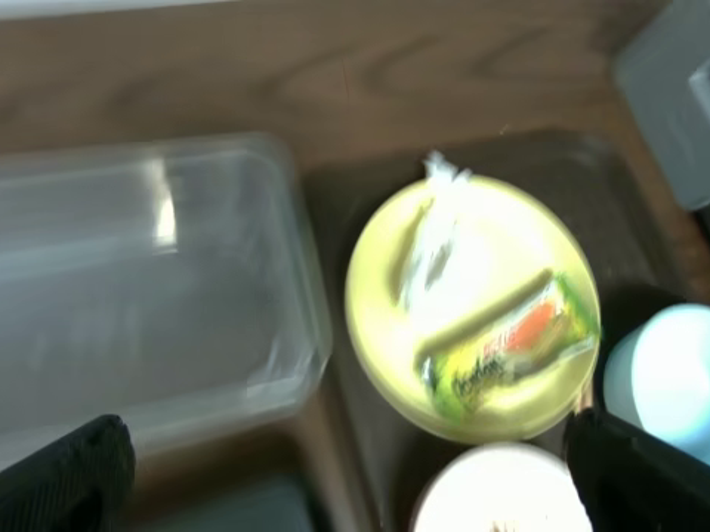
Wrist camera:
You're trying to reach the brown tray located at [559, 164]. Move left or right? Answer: right
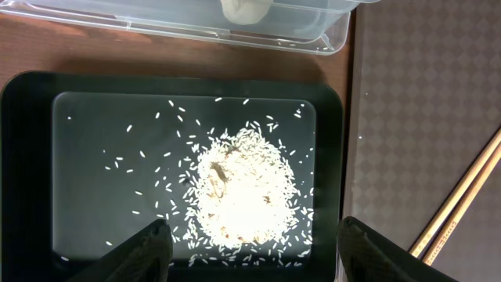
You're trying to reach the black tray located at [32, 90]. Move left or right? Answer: left
